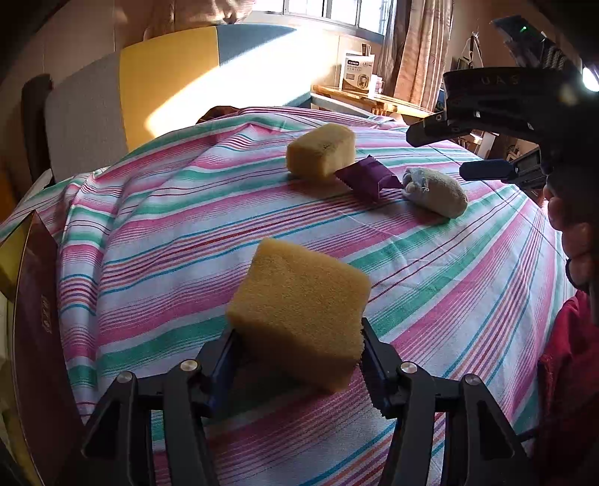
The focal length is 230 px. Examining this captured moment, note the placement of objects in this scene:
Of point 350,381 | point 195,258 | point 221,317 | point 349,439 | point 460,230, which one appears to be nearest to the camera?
point 349,439

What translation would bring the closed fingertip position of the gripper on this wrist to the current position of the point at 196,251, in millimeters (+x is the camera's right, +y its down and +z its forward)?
(-74, -42, 27)

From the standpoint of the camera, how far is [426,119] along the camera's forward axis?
113 mm

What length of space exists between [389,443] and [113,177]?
1.356 feet

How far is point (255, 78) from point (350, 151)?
0.748 m

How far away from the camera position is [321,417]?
0.090 m

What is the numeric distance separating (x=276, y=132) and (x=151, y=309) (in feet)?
1.120

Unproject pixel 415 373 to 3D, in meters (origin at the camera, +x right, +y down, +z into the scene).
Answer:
(0.042, 0.040, 0.067)

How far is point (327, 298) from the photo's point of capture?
0.326ft

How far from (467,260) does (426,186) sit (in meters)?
0.087

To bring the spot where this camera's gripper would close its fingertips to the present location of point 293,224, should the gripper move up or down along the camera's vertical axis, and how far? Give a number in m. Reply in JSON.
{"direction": "up", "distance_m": 0.066}

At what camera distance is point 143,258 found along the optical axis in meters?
0.147

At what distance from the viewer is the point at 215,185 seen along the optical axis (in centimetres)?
22.4

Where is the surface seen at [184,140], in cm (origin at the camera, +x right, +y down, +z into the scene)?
(-16.6, -17.7, 27.2)

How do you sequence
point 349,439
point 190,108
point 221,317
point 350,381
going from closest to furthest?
point 349,439 → point 350,381 → point 221,317 → point 190,108

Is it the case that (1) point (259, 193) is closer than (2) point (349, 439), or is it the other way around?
(2) point (349, 439)

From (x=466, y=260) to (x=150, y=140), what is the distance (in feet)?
3.075

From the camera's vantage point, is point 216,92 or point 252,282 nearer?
point 252,282

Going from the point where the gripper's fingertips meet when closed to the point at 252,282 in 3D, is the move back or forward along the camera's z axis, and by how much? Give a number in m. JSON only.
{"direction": "back", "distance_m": 0.027}

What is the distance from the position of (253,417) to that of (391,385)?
65 millimetres

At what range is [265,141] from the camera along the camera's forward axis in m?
0.318

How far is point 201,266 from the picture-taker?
0.148 metres

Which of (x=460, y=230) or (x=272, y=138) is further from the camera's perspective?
(x=272, y=138)

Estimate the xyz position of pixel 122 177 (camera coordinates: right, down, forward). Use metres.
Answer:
(-0.256, -0.123, 0.247)

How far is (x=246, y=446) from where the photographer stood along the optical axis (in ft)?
0.254

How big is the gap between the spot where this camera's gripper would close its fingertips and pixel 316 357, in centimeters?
4.5

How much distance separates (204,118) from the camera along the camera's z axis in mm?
484
